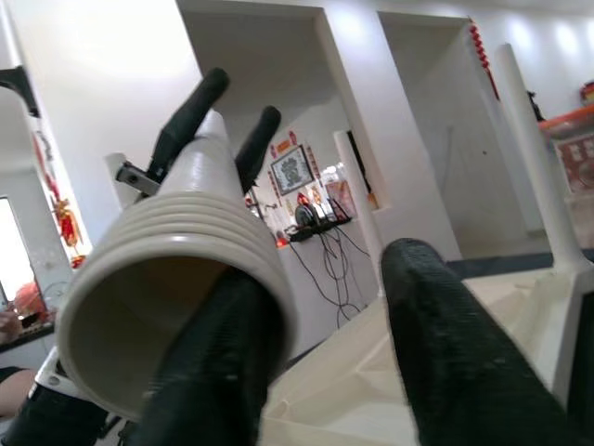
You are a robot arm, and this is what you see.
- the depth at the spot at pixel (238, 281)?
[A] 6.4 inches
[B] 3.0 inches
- B
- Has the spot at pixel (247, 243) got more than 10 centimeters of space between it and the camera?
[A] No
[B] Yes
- A
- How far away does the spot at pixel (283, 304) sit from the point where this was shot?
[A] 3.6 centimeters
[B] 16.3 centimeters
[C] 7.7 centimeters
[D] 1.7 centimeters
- C
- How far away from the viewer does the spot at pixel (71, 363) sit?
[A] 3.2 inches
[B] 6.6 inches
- A
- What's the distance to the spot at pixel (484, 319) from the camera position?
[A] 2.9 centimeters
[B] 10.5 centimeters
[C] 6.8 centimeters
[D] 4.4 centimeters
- C
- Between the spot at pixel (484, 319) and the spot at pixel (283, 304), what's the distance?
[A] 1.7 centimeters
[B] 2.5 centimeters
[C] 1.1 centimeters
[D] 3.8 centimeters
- D
